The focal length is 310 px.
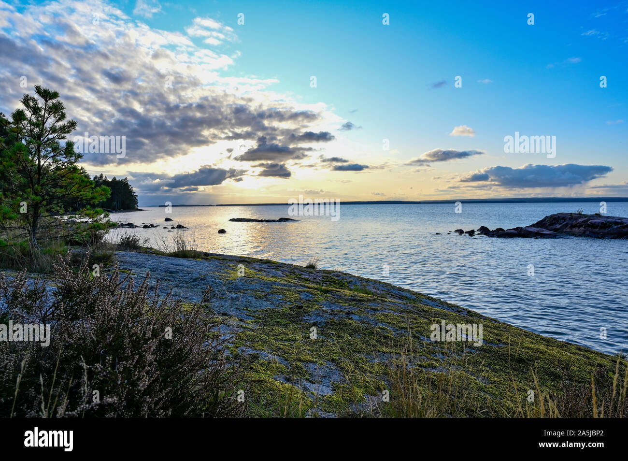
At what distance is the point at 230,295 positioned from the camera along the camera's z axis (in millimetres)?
7016

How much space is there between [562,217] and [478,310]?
46.3m

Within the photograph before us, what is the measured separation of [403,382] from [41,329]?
11.1ft

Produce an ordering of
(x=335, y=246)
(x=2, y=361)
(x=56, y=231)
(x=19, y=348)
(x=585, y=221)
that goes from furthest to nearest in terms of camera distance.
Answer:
(x=585, y=221) → (x=335, y=246) → (x=56, y=231) → (x=19, y=348) → (x=2, y=361)

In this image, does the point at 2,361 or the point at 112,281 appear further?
the point at 112,281

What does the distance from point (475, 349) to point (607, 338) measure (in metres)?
8.78

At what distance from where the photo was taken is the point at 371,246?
34.8 meters

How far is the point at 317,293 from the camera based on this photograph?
848 cm

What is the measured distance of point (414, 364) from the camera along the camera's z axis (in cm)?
450

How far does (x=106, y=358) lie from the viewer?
2.34 m

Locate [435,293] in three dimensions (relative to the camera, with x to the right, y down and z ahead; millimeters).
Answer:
(6258, 3209, 15953)

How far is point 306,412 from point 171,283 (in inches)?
218

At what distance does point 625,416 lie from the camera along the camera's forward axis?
2.99 metres

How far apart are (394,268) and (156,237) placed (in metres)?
30.6

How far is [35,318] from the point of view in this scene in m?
2.88

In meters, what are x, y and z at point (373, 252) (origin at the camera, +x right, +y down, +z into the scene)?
(5.83, 2.15, 30.41)

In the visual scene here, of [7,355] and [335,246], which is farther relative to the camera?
[335,246]

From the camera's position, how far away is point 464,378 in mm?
4180

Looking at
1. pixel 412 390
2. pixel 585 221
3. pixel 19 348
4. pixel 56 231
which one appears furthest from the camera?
pixel 585 221

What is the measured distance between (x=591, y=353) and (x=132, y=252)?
13561 mm

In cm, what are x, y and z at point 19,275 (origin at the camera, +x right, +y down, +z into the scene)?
(-270, 41, 285)

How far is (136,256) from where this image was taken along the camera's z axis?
1002 cm
